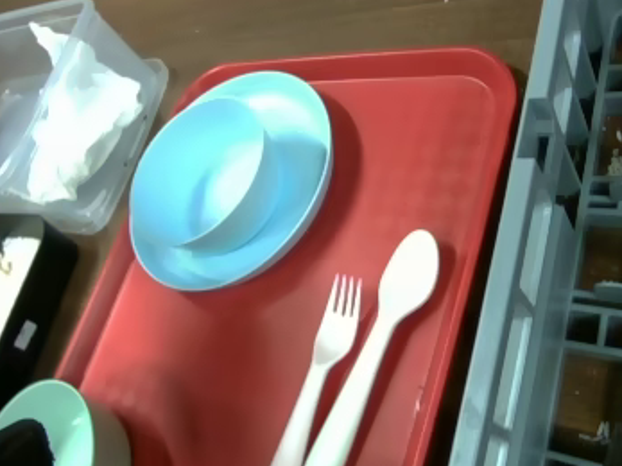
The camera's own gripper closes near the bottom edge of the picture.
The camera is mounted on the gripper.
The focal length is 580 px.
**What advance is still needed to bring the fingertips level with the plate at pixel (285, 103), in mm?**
Around 377 mm to go.

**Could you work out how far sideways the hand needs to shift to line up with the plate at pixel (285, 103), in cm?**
4 cm to the left, approximately.

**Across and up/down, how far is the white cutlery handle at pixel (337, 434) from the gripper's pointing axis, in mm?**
Move 4 mm to the right and 160 mm down.

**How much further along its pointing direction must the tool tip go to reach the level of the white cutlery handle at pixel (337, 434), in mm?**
174 mm along the approach axis.

